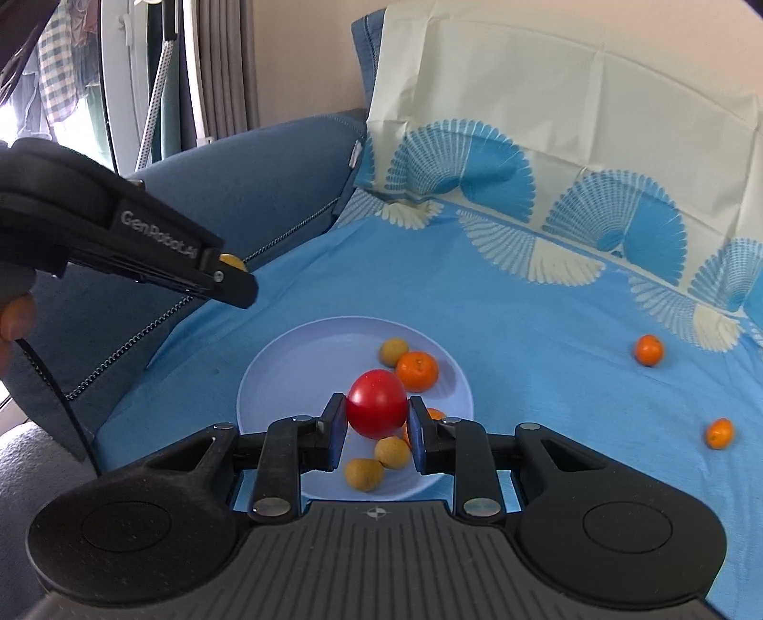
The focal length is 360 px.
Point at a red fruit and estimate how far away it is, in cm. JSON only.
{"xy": [377, 399], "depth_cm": 12.6}
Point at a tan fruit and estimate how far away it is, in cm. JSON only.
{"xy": [364, 474], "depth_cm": 23.4}
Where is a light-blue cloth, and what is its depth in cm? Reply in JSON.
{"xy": [544, 354], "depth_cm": 35.8}
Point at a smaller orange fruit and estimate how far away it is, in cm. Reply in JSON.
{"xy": [647, 352], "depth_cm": 33.0}
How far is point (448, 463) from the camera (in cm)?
9.3
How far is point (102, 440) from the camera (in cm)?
23.8
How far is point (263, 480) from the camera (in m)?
0.066
